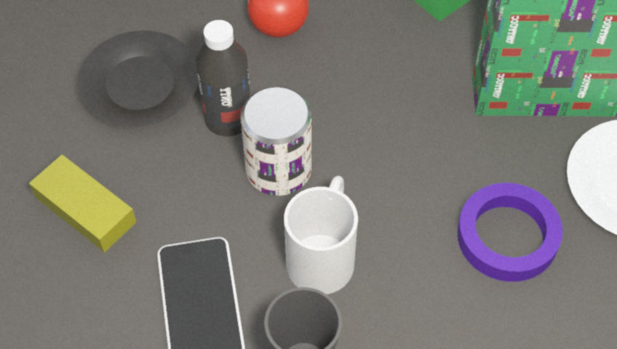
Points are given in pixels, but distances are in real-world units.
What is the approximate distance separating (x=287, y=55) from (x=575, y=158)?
0.364 meters

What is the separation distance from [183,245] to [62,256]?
0.131 m

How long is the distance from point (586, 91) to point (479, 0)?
0.212 metres

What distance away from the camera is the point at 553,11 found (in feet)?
3.534

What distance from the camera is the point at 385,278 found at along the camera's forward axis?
1118mm

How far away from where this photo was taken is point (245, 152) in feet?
3.727

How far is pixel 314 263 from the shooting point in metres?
1.050

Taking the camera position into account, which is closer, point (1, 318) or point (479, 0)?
point (1, 318)

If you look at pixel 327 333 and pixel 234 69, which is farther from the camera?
pixel 234 69

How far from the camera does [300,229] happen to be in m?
1.117

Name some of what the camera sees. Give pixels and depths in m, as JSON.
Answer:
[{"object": "bottle", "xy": [223, 79], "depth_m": 1.127}]

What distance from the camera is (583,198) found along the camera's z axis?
3.779 feet

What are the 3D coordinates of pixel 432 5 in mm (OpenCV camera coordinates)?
(153, -209, 1301)

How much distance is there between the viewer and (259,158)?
1.113m

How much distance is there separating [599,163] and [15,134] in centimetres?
66.9

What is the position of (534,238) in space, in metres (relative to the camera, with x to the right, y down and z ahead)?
(0.245, 0.070, 1.144)

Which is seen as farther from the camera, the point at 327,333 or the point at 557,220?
the point at 557,220

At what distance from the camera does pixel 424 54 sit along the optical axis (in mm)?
1282
